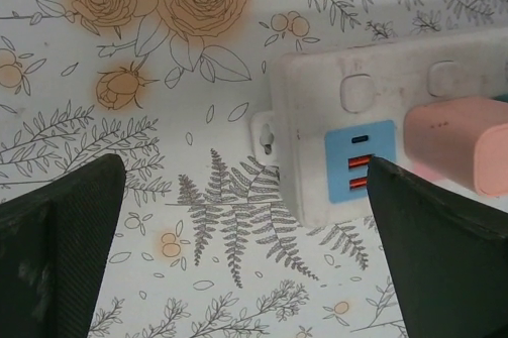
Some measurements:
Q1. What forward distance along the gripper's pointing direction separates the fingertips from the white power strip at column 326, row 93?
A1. 3.2 centimetres

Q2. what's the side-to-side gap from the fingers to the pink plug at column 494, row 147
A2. 8.8 centimetres to the right

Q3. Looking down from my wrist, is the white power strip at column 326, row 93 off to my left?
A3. no

